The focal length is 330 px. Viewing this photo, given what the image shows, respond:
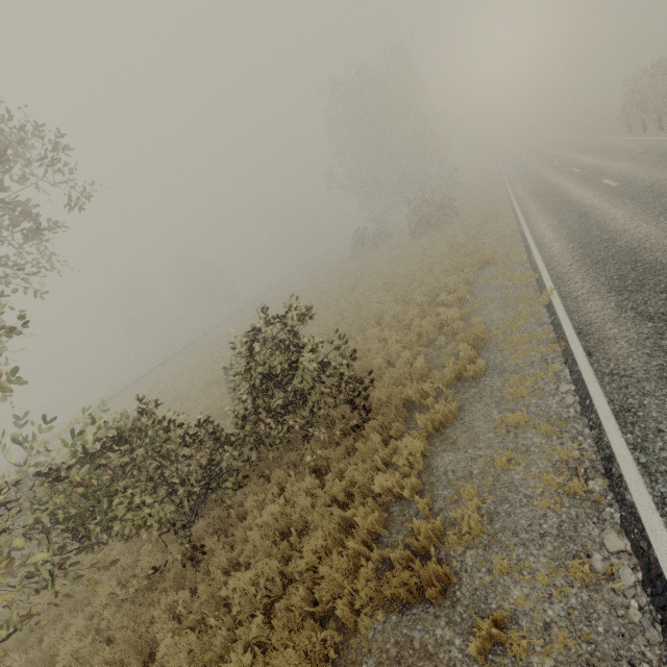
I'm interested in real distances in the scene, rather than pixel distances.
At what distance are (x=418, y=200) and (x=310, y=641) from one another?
3474 centimetres

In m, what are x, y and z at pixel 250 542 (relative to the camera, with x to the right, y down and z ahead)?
(-1.63, 4.11, 6.56)

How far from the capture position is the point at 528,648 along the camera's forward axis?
3.43 metres

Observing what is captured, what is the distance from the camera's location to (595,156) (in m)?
21.6

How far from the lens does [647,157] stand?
15.7m

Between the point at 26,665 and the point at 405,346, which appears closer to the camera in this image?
the point at 26,665

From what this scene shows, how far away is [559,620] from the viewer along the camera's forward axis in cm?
350

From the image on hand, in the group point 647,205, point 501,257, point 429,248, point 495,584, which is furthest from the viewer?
point 429,248

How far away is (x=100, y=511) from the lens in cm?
568

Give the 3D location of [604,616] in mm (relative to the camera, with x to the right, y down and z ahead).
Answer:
(2736, 2852, 3361)

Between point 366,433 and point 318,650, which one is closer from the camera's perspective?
point 318,650

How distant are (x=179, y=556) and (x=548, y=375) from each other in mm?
8263

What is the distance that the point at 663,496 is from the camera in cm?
385

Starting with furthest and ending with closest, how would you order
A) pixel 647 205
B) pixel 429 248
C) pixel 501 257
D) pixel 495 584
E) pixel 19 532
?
1. pixel 429 248
2. pixel 501 257
3. pixel 647 205
4. pixel 19 532
5. pixel 495 584

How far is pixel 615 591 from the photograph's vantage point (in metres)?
3.47

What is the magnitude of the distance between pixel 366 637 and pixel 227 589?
9.69 ft

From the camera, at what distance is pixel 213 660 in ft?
16.0

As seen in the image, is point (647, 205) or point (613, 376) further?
point (647, 205)

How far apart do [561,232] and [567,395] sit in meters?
9.52

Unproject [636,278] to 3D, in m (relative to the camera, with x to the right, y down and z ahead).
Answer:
(7.00, -1.27, 7.71)
